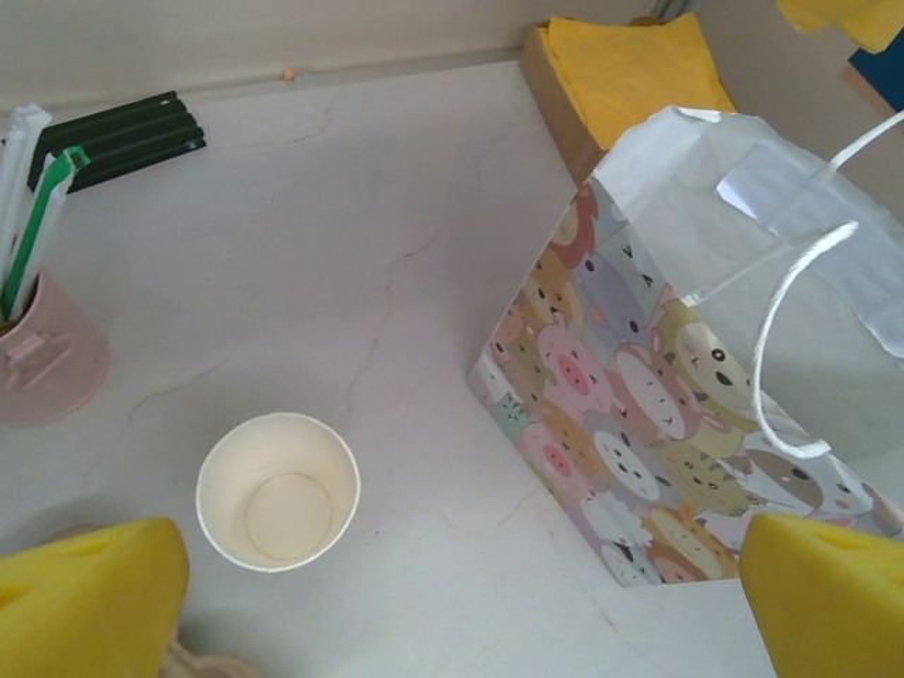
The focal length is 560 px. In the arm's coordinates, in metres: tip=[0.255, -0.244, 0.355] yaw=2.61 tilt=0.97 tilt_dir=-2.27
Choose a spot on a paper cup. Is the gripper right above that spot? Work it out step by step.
Paper cup: at (277, 493)
Where the gripper would land: (350, 617)
Error right in the picture ~ -0.059 m
Error up in the picture ~ 0.081 m
Picture right, in the arm's axes = (cos(yaw), sin(yaw)) = (cos(2.61), sin(2.61)) = (-0.862, 0.507)
Picture up, in the arm's axes = (-sin(yaw), cos(yaw)) = (-0.507, -0.862)
Move = error right * picture right + error up * picture up = -0.059 * (-0.862, 0.507) + 0.081 * (-0.507, -0.862) = (0.010, -0.100) m
Goal = tip + move = (0.255, -0.244) + (0.010, -0.100) = (0.265, -0.344) m
Distance to move = sqrt(0.010**2 + (-0.100)**2) = 0.100 m
Lined up (within 0.02 m)? 0.100 >= 0.02, so no
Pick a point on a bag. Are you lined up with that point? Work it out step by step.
Bag: at (613, 375)
Where the gripper would land: (350, 617)
Error right in the picture ~ 0.116 m
Error up in the picture ~ 0.108 m
Picture right, in the arm's axes = (cos(yaw), sin(yaw)) = (cos(2.61), sin(2.61)) = (-0.862, 0.507)
Picture up, in the arm's axes = (-sin(yaw), cos(yaw)) = (-0.507, -0.862)
Move = error right * picture right + error up * picture up = 0.116 * (-0.862, 0.507) + 0.108 * (-0.507, -0.862) = (-0.155, -0.034) m
Goal = tip + move = (0.255, -0.244) + (-0.155, -0.034) = (0.100, -0.278) m
Distance to move = sqrt((-0.155)**2 + (-0.034)**2) = 0.159 m
Lined up (within 0.02 m)? 0.159 >= 0.02, so no
